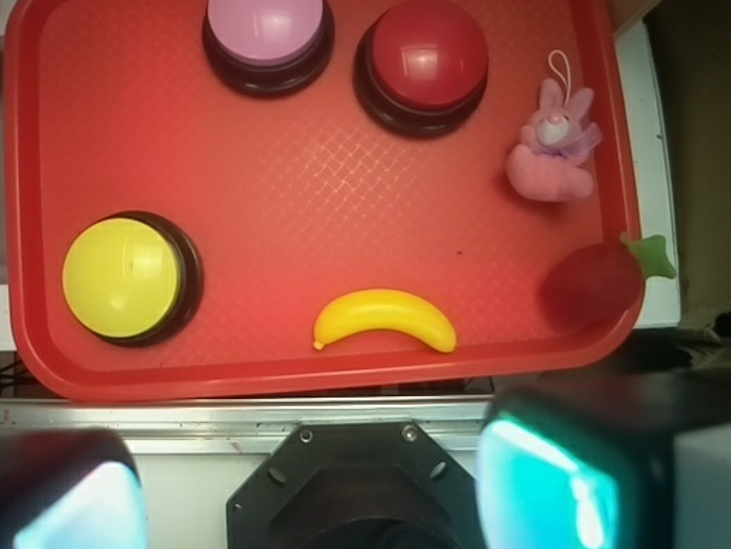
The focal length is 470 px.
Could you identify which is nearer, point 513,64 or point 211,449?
point 211,449

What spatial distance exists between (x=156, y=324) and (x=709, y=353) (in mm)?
380

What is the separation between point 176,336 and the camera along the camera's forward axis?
29.1cm

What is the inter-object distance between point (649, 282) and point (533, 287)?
3.69 inches

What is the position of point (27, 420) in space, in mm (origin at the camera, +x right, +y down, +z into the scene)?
(-217, 94, 269)

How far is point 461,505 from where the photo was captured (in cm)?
26.6

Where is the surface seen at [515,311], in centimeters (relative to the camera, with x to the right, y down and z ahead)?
(10.1, 2.5, 32.3)

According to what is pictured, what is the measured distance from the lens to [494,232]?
0.324 m

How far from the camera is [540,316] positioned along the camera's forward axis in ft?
1.064

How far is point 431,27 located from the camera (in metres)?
0.289

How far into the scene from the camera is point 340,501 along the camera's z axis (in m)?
0.216

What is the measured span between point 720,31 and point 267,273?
1.120 feet

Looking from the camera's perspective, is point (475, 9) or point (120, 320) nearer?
point (120, 320)

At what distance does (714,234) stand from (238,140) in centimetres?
33.2

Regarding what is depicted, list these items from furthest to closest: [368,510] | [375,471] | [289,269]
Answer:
[289,269]
[375,471]
[368,510]

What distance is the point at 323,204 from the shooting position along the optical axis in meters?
0.310

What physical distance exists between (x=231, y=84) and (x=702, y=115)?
32.6cm

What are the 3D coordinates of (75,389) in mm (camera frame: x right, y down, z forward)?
(-180, 72, 268)

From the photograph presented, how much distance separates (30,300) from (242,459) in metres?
0.169

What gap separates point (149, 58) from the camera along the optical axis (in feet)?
0.996

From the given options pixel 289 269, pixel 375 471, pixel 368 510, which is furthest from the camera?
pixel 289 269

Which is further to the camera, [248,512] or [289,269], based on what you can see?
[289,269]

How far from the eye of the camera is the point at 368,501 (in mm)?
213
